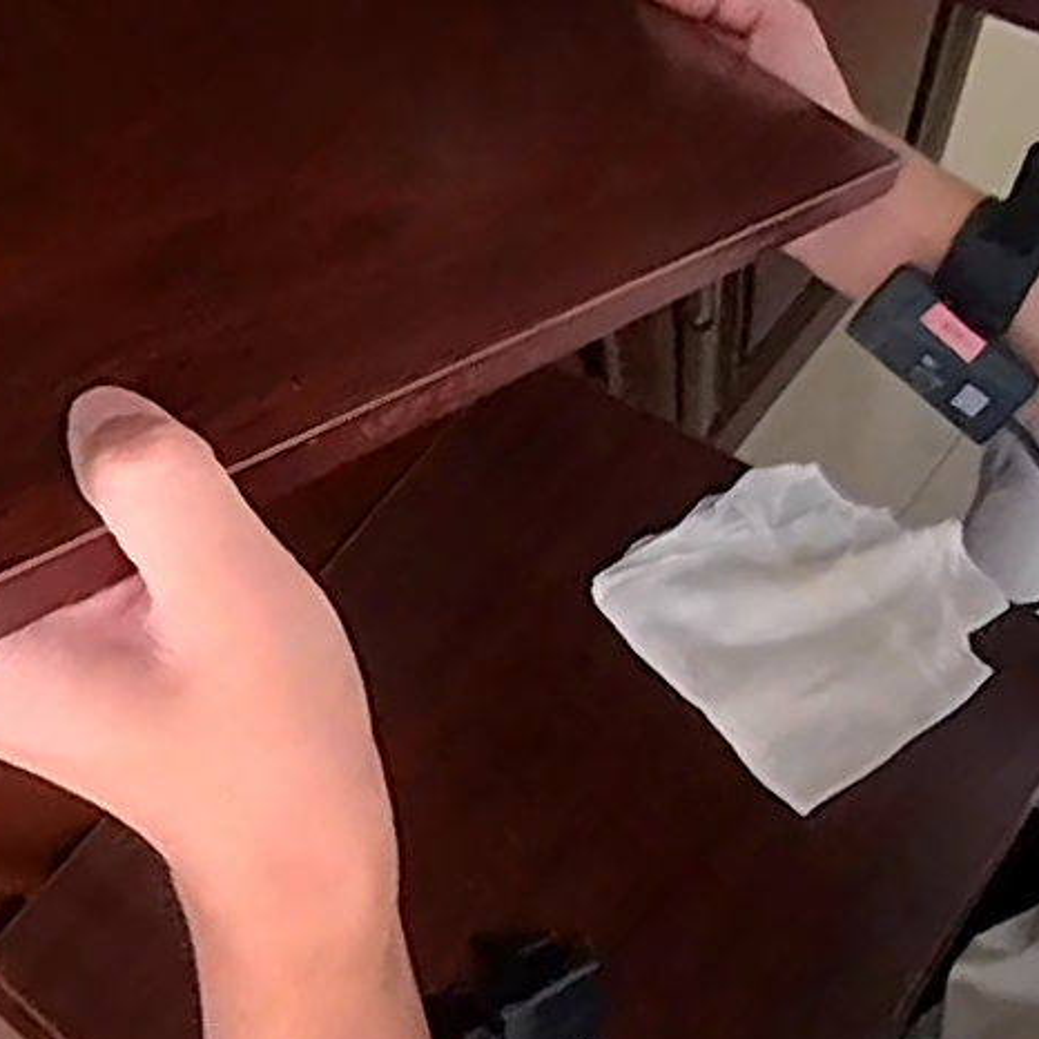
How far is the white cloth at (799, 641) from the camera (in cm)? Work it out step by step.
Endpoints: (708, 724), (960, 523)
True size: about 15.7 cm
Apparent size = sqrt((960 - 708)^2 + (724 - 523)^2) = 322 px
Focal length: about 1260 px
Distance from the camera = focal length * true size / apparent size = 1260 * 15.7 / 322 = 61.4 cm
